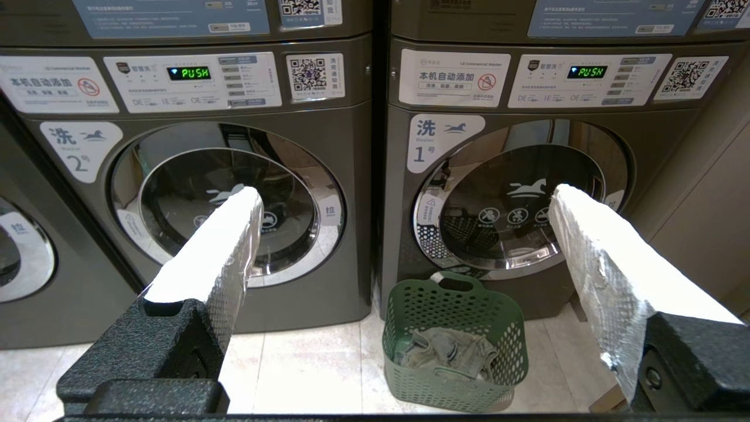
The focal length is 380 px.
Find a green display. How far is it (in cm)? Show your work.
Pixel: (180, 74)
Endpoints: (168, 74), (209, 73)
Apparent size = √((209 − 168)² + (74 − 73)²) = 41 px
Real size ≈ 7.0 cm
Distance from the camera = focal length × real size ÷ apparent size = 380 × 7.0 ÷ 41 = 64.9 cm
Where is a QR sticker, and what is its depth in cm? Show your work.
Pixel: (316, 69)
Endpoints: (289, 78), (343, 75)
Apparent size = √((343 − 289)² + (78 − 75)²) = 54 px
Real size ≈ 9.9 cm
Distance from the camera = focal length × real size ÷ apparent size = 380 × 9.9 ÷ 54 = 69.7 cm
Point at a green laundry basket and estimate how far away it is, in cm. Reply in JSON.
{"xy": [457, 305], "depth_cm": 117.7}
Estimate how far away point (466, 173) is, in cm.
87.5
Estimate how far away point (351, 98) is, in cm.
75.3
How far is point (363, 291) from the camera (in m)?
1.254
